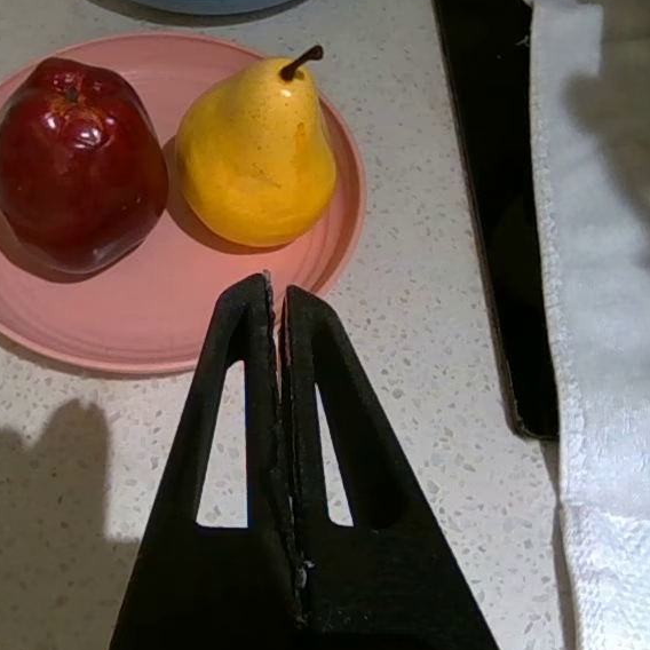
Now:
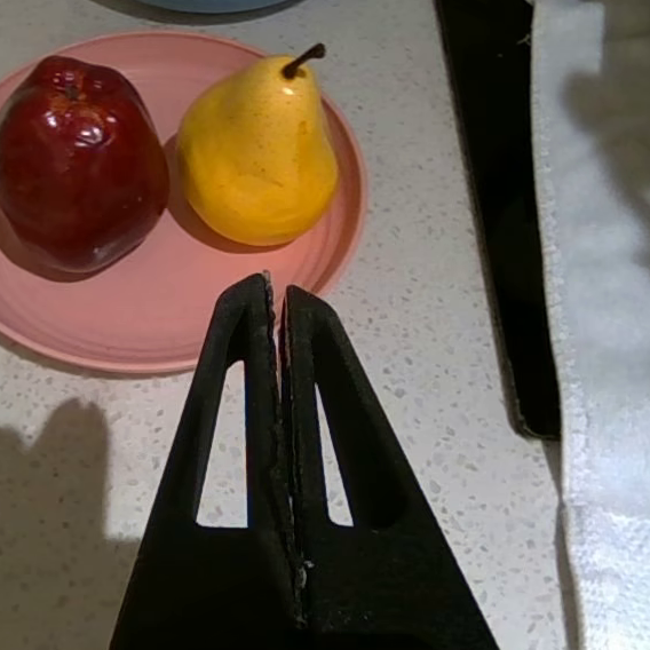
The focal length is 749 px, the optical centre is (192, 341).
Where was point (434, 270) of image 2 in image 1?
[432, 271]
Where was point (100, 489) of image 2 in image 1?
[98, 489]
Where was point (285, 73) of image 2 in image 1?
[283, 75]
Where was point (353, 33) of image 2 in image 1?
[351, 35]
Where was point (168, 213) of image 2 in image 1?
[167, 214]
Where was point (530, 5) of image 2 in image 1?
[529, 6]
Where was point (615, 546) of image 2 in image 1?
[612, 546]
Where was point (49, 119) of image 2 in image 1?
[49, 121]
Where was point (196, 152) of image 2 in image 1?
[195, 154]
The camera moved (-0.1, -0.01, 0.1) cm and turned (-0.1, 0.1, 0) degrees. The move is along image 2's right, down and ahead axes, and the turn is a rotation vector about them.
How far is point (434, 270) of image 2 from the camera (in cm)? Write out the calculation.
Same point in image 1: (432, 271)
Lens distortion: small
With the camera's turn undone = (432, 271) rotated by (0.1, -0.1, 0) degrees = (431, 270)
Shift in x = 431 - 434 = -3 px, too small to triangulate
Depth ≈ 34.2 cm
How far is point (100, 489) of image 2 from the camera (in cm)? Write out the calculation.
Same point in image 1: (98, 489)
Lens distortion: small
With the camera's turn undone = (98, 489) rotated by (0.1, -0.1, 0) degrees = (97, 488)
Shift in x = 97 - 100 = -3 px, too small to triangulate
Depth ≈ 28.5 cm
